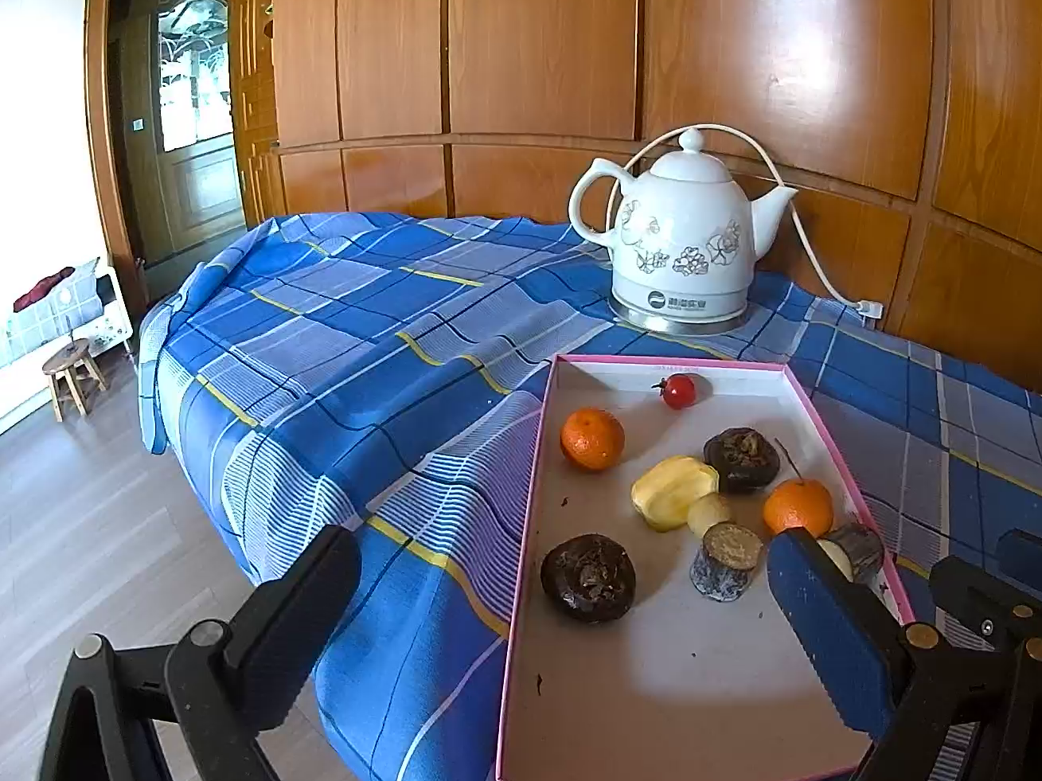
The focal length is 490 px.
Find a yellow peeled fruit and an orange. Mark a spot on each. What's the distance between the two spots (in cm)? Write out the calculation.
Yellow peeled fruit: at (666, 492), depth ≈ 26.2 cm
Orange: at (591, 439), depth ≈ 28.7 cm
Difference in the image plane ≈ 4.9 cm
Depth difference = 28.7 − 26.2 = 2.5 cm
Distance = √(difference in the image plane² + depth difference²) = √(4.9² + 2.5²) = 5.5 cm
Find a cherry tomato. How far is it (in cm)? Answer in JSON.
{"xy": [679, 388], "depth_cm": 35.3}
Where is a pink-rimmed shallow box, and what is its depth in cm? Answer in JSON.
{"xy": [692, 697], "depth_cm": 17.9}
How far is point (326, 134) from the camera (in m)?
0.985
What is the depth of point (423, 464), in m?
0.312
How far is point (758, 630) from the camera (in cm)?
20.5
